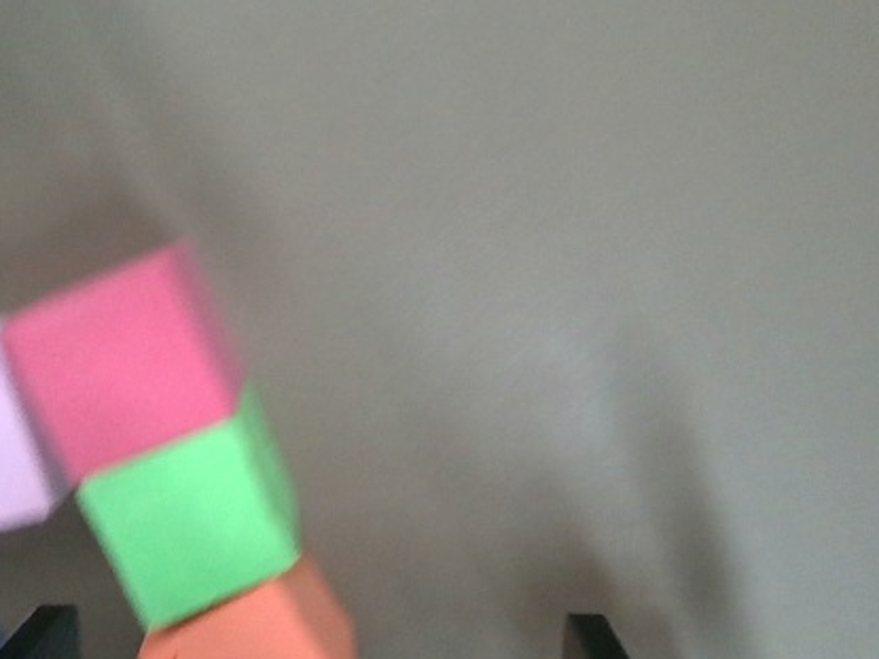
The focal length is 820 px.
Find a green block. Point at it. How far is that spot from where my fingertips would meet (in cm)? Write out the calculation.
Where the fingertips would meet: at (323, 654), depth ~ 16.4 cm
Green block: at (191, 520), depth ~ 28.6 cm
Forward = object depth - fingertip depth = 28.6 - 16.4 = 12.2 cm
Right of the fingertips ~ -5.4 cm
Down from the fingertips ~ -0.1 cm
Distance = sqrt(forward**2 + right**2 + down**2) = sqrt(12.2**2 + (-5.4)**2 + (-0.1)**2) = 13.3 cm
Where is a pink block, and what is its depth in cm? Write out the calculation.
Pixel: (126, 365)
Edge pixels: (88, 280), (158, 446)
Apparent size = sqrt((158 - 88)**2 + (446 - 280)**2) = 180 px
Actual size ~ 6.0 cm
Distance = focal length * actual size / apparent size = 820 * 6.0 / 180 = 27.3 cm
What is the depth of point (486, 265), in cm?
33.6
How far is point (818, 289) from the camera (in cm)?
35.1
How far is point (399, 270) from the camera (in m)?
0.333
